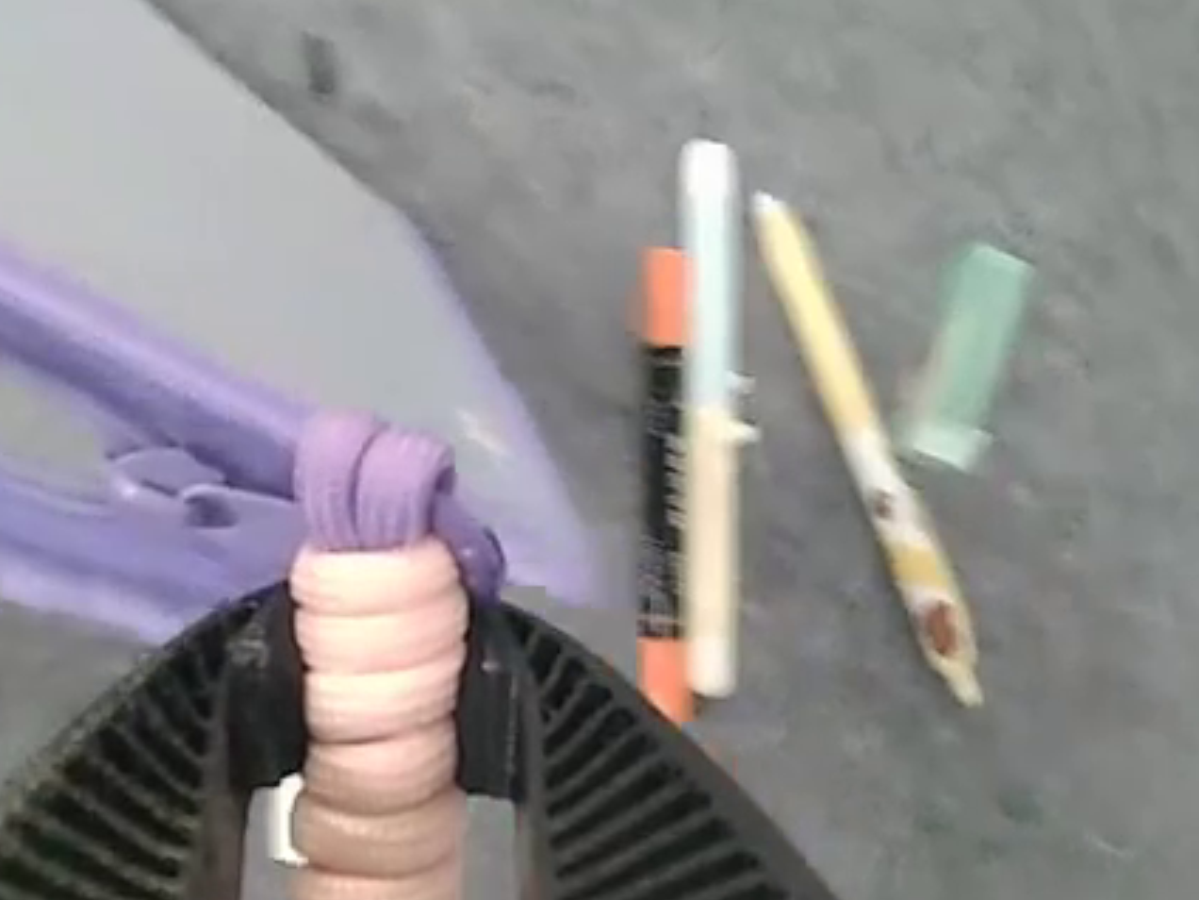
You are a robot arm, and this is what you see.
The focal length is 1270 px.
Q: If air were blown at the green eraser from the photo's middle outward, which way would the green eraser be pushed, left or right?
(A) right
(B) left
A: A
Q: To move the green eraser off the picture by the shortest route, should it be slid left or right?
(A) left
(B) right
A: B
